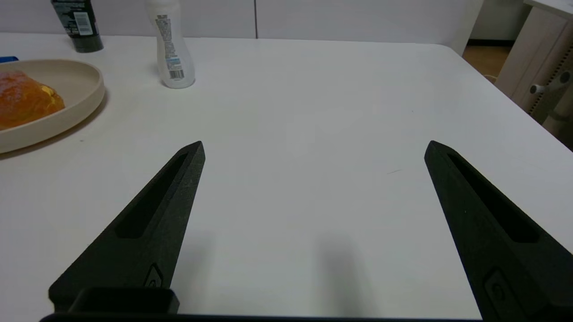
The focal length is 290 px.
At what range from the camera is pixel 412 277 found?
8.07 inches

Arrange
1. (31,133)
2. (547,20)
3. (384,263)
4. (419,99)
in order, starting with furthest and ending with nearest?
1. (547,20)
2. (419,99)
3. (31,133)
4. (384,263)

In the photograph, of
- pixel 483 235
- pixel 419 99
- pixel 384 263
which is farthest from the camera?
pixel 419 99

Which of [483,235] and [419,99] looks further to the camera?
[419,99]

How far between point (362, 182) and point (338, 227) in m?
0.063

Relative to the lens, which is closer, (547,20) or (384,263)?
(384,263)

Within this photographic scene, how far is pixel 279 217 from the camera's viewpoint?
0.801ft

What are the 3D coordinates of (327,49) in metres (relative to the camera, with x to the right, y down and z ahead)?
(0.076, -0.225, 0.568)

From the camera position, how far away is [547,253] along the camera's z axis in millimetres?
73

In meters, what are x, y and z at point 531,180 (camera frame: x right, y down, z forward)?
(0.242, 0.015, 0.289)

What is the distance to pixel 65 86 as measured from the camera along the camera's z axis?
0.408 meters

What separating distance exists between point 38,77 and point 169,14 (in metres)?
0.228

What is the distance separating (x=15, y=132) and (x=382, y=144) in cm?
37.4

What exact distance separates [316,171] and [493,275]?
21.3 cm

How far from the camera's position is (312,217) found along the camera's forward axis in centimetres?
24.5

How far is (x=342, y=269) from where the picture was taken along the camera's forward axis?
20.9 cm

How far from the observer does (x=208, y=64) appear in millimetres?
494

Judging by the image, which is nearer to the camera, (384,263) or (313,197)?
(384,263)

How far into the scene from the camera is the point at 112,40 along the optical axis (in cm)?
58.7

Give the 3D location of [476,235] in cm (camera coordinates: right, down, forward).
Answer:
(5.7, 2.2, 8.9)

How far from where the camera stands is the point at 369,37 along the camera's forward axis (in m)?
0.607

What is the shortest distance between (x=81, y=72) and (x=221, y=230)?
14.09 inches

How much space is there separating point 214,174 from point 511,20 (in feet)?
9.509
